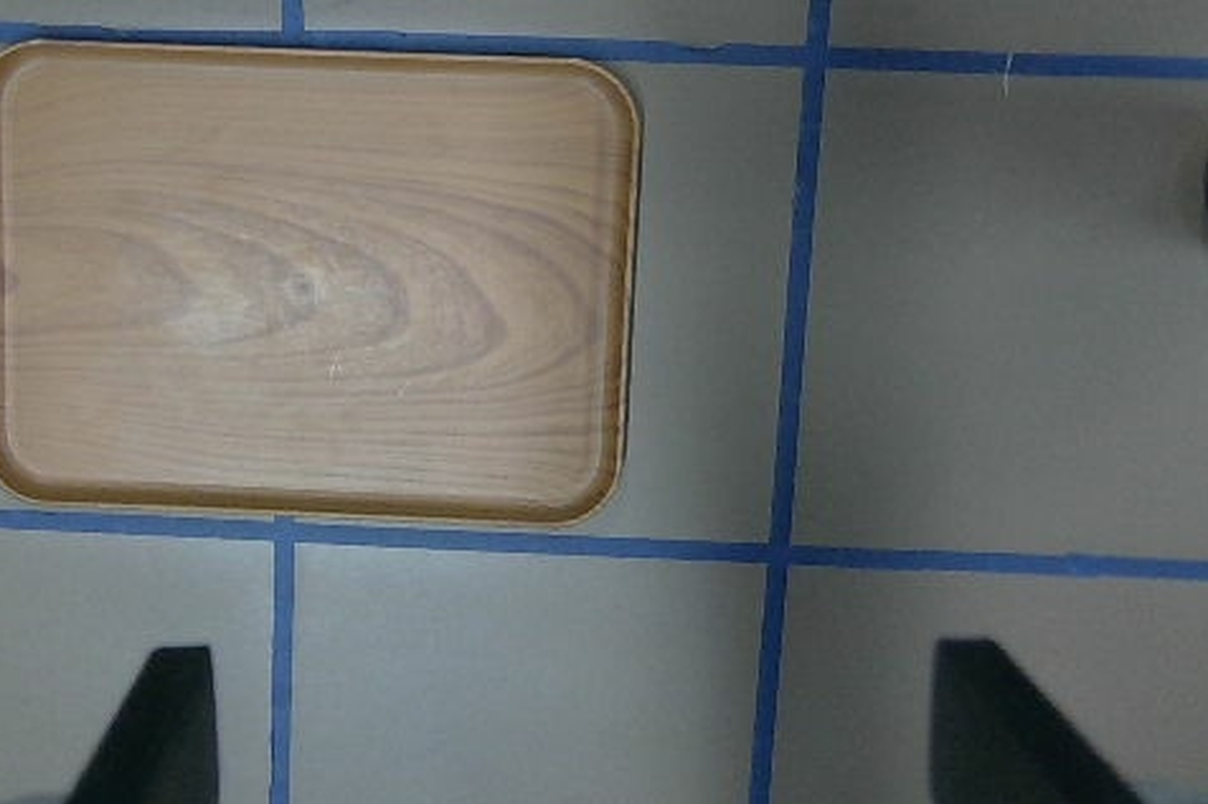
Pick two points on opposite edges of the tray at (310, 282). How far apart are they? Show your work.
Actual size ~ 22.1 cm
Opposite edges: (293, 511), (309, 55)
Apparent size = sqrt((309 - 293)**2 + (511 - 55)**2) = 456 px
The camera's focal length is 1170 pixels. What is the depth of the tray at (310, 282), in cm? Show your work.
Depth = focal length * actual size / apparent size = 1170 * 22.1 / 456 = 56.7 cm
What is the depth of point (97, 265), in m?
0.56
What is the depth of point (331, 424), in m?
0.57
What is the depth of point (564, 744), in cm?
58.9
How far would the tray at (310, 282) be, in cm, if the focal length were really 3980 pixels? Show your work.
Depth = focal length * actual size / apparent size = 3980 * 22.1 / 456 = 192.9 cm
